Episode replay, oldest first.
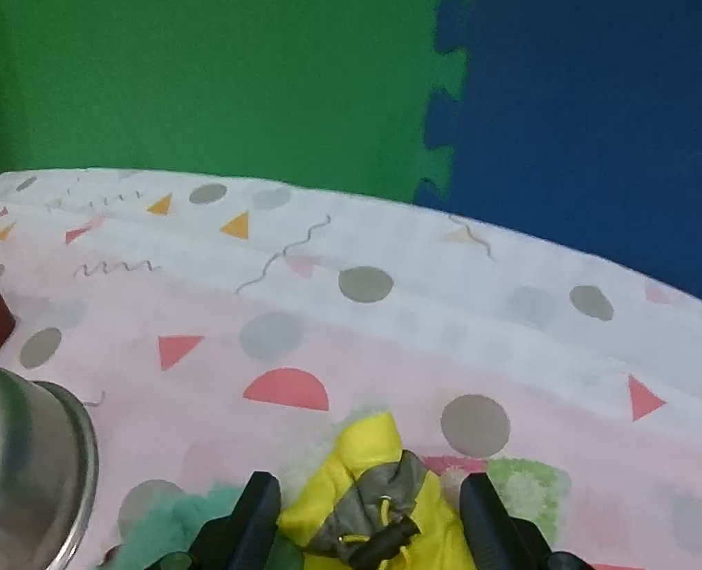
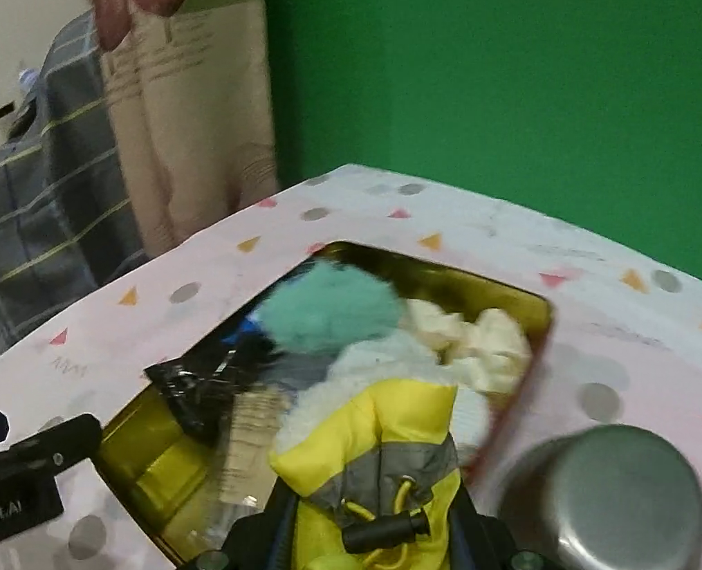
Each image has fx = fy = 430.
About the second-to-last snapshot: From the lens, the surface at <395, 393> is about 18.2 cm away.
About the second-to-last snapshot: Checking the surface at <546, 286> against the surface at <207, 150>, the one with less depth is the surface at <546, 286>.
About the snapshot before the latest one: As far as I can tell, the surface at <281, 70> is 29.8 cm from the camera.
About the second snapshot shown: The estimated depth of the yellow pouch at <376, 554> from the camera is 8.5 cm.
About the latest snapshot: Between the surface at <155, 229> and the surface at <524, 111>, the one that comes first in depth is the surface at <524, 111>.
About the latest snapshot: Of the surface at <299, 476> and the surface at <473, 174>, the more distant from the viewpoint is the surface at <473, 174>.
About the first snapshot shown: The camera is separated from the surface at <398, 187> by 32.3 cm.
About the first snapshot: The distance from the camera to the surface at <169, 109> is 34.7 cm.
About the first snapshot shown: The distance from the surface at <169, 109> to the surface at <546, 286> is 34.6 cm.
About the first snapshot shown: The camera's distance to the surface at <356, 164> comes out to 32.2 cm.
